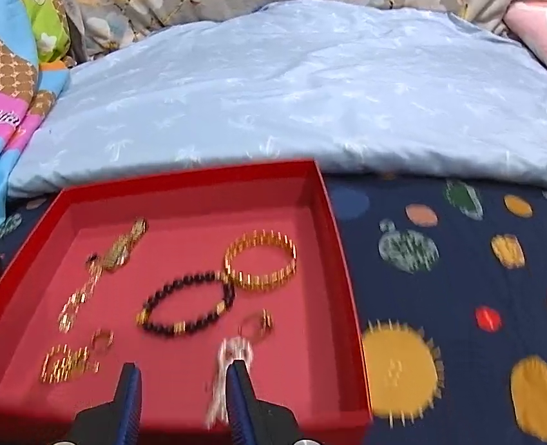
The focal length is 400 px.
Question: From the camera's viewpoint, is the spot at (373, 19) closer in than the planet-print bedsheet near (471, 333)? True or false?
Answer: false

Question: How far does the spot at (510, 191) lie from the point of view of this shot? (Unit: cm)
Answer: 39.1 centimeters

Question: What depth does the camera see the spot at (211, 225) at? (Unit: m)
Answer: 0.358 meters

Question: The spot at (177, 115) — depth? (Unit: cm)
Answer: 50.6 centimeters

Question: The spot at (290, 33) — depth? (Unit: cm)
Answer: 92.2 centimeters

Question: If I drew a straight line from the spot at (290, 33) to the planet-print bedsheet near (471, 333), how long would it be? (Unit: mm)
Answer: 870 millimeters

